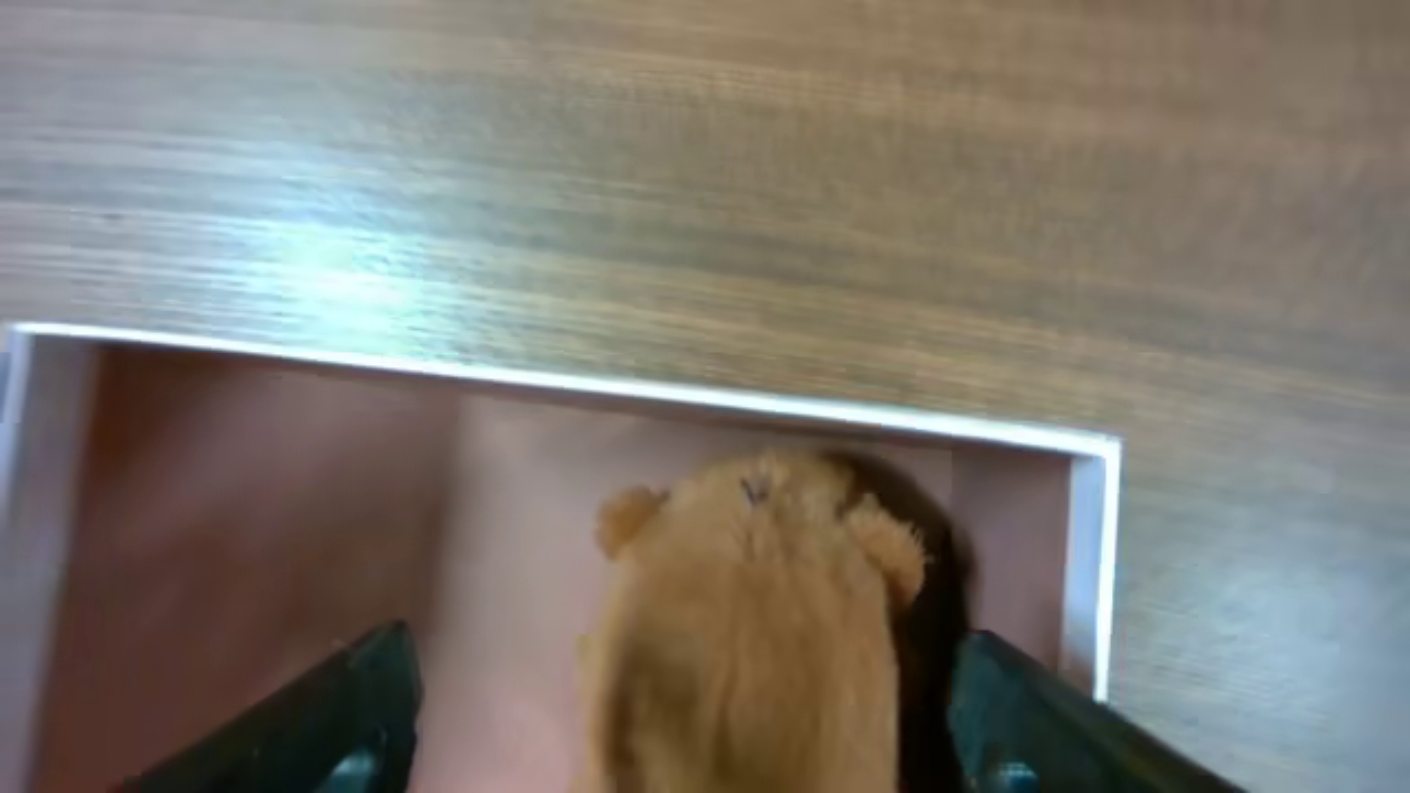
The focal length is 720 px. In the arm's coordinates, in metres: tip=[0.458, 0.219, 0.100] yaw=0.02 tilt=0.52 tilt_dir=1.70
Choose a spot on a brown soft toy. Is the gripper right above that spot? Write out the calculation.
Brown soft toy: pixel (772, 569)
Going straight down, the gripper lands at: (710, 603)
Error right in the picture ~ 0.011 m
Error up in the picture ~ 0.006 m
Picture right, in the arm's axes = (cos(yaw), sin(yaw)) = (cos(0.02), sin(0.02)) = (1.000, 0.020)
Picture up, in the arm's axes = (-sin(yaw), cos(yaw)) = (-0.020, 1.000)
Move = error right * picture right + error up * picture up = 0.011 * (1.000, 0.020) + 0.006 * (-0.020, 1.000) = (0.011, 0.006) m
Target = tip + move = (0.458, 0.219) + (0.011, 0.006) = (0.469, 0.225) m
Distance to move = sqrt(0.011**2 + 0.006**2) = 0.013 m
Lined up (within 0.02 m)? 0.013 < 0.02, so yes
